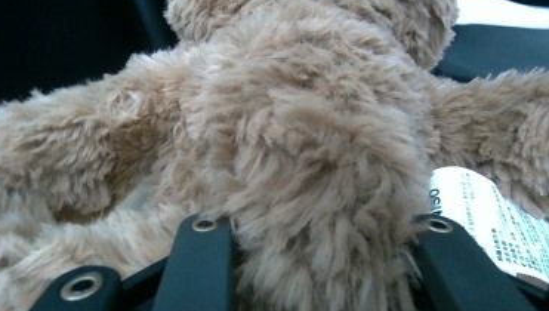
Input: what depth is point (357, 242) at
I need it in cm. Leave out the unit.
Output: 6.5
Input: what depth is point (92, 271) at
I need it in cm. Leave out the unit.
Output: 6.0
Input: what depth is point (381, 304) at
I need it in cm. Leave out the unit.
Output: 6.3
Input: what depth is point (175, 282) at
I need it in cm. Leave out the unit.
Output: 5.6
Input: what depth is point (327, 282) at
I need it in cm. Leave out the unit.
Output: 6.3
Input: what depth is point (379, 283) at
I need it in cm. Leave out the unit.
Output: 6.4
